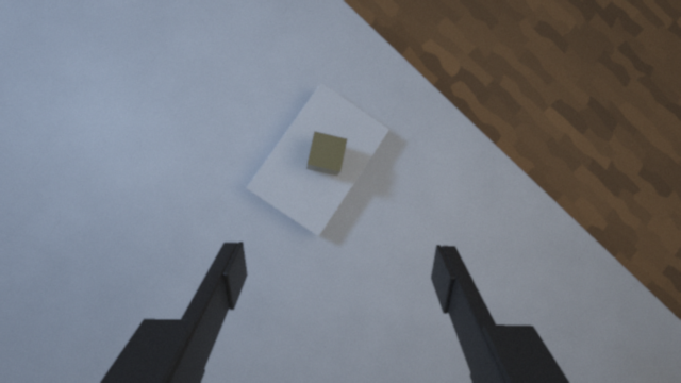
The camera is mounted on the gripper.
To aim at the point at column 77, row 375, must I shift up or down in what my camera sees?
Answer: down
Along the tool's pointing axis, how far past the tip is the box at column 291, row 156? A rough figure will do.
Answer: roughly 19 centimeters
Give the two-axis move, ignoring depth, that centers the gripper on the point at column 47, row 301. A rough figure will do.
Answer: left: 30 centimeters, down: 14 centimeters
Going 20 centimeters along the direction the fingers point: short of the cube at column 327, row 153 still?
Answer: no
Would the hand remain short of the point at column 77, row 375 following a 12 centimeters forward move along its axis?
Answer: no
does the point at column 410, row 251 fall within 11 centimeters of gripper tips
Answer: no
